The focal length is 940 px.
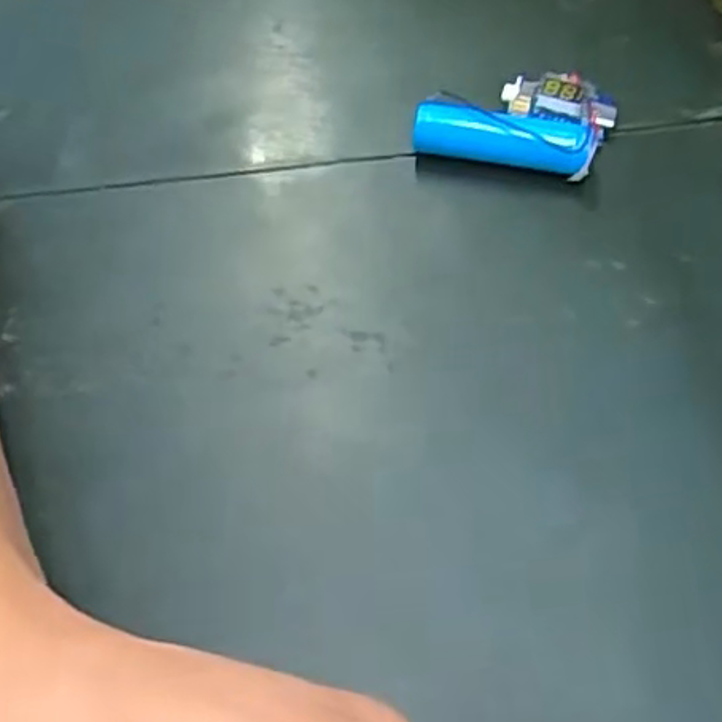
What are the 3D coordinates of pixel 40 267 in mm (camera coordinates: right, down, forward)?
(-88, -25, 257)

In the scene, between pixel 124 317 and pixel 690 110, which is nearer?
pixel 124 317

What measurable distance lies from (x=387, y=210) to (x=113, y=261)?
0.077 metres

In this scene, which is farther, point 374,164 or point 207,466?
point 374,164

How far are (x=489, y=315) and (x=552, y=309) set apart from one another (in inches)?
0.66

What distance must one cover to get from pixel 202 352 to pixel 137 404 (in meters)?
0.021

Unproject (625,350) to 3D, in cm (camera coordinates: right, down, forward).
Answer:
(6.7, -0.3, 23.7)

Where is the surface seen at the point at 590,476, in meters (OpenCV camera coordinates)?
(0.054, 0.027, 0.222)

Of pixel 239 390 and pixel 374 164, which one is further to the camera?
pixel 374 164

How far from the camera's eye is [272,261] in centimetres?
25.5

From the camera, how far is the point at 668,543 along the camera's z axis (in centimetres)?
21.3

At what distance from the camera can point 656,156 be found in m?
0.274

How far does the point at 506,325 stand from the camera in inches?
9.47

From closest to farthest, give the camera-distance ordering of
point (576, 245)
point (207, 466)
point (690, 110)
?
point (207, 466), point (576, 245), point (690, 110)

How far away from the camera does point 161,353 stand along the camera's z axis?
241 millimetres

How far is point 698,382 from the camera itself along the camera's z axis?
9.16 inches

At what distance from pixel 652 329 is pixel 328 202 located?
3.76 inches

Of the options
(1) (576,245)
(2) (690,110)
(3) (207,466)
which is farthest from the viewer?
(2) (690,110)

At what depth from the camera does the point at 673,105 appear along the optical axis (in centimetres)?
28.3

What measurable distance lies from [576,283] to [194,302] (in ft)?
0.330

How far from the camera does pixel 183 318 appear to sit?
24.5 cm

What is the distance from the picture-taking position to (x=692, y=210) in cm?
25.6

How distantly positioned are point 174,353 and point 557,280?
0.102 meters
